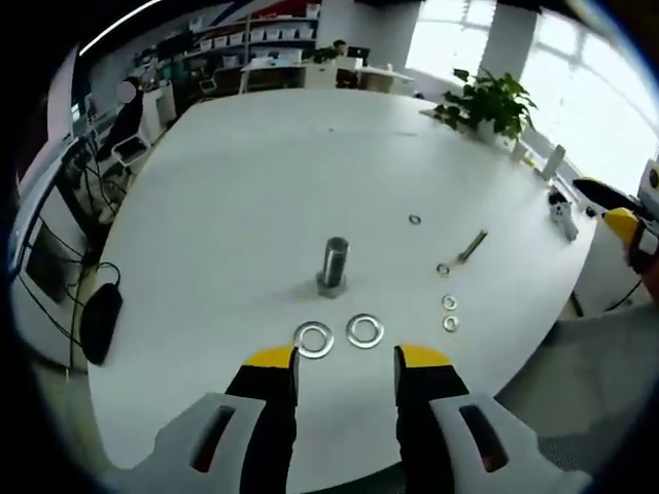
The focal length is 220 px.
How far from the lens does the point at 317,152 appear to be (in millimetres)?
394

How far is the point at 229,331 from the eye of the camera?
182 millimetres

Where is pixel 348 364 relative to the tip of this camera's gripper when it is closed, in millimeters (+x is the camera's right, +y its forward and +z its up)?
(8, 56, -53)

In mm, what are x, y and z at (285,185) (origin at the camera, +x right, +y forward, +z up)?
(-88, 320, 102)

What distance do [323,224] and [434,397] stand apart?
0.243 meters

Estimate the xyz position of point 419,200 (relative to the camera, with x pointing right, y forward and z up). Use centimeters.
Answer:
(12.8, 34.2, 8.6)

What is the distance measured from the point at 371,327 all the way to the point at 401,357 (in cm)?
11.5

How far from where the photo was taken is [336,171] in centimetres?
36.0

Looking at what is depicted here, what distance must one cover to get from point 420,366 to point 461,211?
339mm

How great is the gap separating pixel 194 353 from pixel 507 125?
1045 millimetres

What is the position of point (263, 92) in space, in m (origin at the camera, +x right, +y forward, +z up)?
(-0.361, 0.747, 0.724)

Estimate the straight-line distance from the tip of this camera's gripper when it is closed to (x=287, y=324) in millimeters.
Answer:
90

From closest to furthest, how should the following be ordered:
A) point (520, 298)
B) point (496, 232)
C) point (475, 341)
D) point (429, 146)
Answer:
point (475, 341) → point (520, 298) → point (496, 232) → point (429, 146)

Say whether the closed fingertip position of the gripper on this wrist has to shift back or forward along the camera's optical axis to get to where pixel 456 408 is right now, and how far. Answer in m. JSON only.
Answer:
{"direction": "back", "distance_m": 0.073}

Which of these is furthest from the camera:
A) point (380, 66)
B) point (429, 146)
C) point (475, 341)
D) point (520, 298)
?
point (380, 66)

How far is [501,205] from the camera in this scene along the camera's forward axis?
0.394 metres

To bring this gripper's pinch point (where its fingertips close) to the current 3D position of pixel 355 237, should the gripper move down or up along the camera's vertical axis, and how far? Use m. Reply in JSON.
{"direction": "up", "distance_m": 0.069}

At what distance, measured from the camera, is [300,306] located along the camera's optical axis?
8.28 inches

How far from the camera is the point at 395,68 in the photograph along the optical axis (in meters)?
2.899

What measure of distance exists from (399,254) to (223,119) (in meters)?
0.642

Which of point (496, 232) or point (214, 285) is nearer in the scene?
point (214, 285)

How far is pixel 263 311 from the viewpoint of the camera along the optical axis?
0.201m

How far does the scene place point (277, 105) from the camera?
1.970 feet

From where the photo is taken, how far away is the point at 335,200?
1.025ft

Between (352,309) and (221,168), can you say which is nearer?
(352,309)

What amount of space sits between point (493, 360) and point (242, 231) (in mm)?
350

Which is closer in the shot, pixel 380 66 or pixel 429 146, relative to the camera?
pixel 429 146
